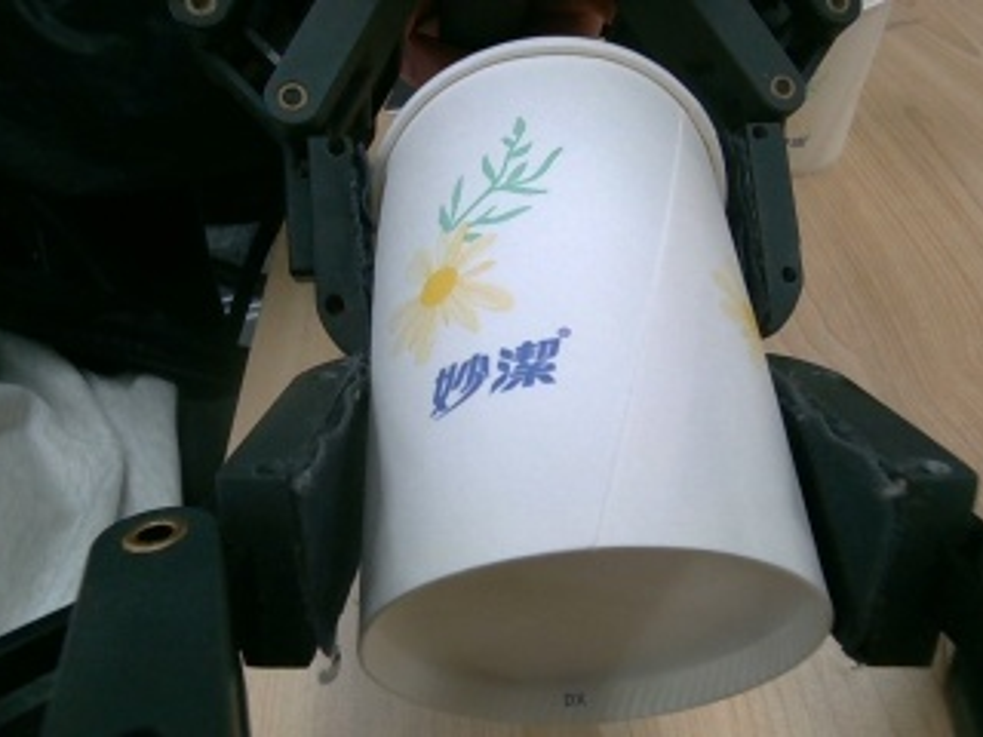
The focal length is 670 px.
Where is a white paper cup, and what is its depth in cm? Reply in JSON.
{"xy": [594, 591], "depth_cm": 6.5}
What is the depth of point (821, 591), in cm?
6.6
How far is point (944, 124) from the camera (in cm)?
33.2
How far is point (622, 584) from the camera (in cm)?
6.4
